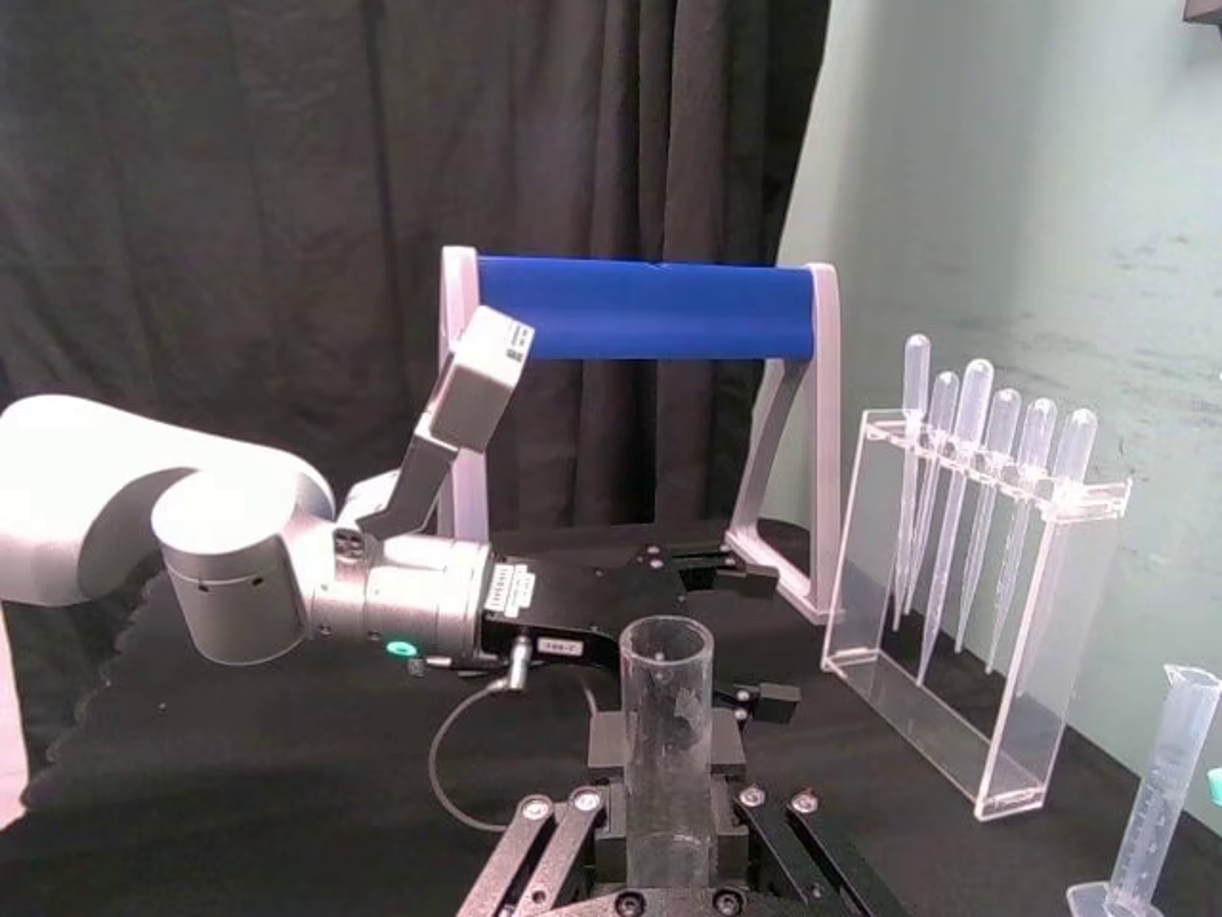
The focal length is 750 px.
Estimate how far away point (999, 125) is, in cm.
86.7
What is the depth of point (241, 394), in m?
1.155
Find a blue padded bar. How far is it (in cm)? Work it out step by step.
Position in the image: (592, 310)
Edges: (643, 357), (646, 262)
Size in the image = sqrt((646 - 643)^2 + (357 - 262)^2) = 95 px
Physical size: about 6.7 cm
Distance from the camera = focal length * physical size / size in the image = 750 * 6.7 / 95 = 52.9 cm
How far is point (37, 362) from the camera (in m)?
1.098
